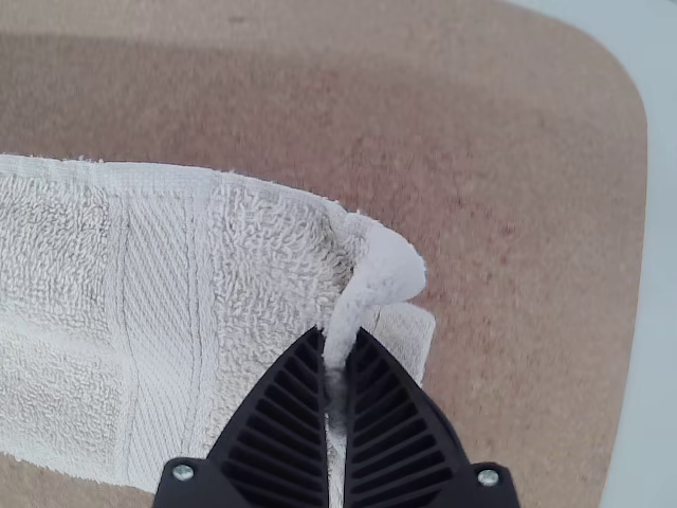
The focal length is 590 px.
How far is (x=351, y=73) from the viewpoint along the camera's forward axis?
20.8 cm

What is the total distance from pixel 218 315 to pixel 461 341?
3.14 inches

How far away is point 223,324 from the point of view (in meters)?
0.18

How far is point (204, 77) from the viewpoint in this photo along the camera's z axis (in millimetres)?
207

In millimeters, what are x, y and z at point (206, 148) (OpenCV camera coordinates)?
(-50, -42, 200)

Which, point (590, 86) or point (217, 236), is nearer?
point (217, 236)

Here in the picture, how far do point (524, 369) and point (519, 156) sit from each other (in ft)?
0.26

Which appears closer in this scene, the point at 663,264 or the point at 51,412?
the point at 51,412

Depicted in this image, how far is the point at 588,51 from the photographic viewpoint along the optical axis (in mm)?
217

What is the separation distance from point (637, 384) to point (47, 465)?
0.22 metres

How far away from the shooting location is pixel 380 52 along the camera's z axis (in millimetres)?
211

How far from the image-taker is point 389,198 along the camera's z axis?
19.8 cm

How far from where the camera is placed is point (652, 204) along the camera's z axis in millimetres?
206

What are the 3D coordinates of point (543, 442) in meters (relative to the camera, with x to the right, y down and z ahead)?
(0.068, 0.061, 0.183)

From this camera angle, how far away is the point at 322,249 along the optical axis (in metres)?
0.18

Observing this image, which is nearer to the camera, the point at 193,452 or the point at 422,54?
the point at 193,452

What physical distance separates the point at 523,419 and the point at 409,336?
5.0 centimetres

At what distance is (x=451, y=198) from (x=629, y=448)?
0.383ft

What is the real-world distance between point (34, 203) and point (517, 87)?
0.622ft

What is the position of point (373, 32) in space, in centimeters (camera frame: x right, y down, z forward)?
(1.1, -9.2, 21.3)

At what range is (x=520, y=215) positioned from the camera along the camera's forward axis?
0.654ft
